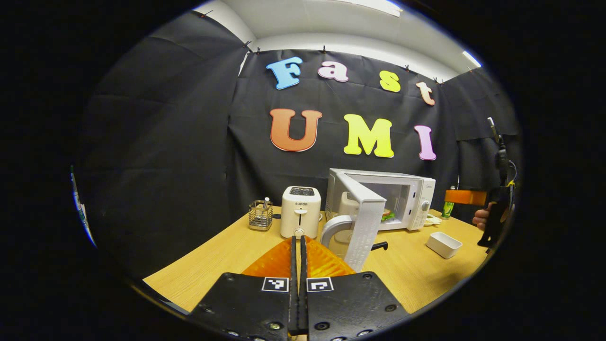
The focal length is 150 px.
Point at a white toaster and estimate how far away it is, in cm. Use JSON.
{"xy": [301, 199], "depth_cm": 38.2}
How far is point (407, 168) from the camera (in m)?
0.786
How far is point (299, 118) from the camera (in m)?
0.817
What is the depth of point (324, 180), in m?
0.811
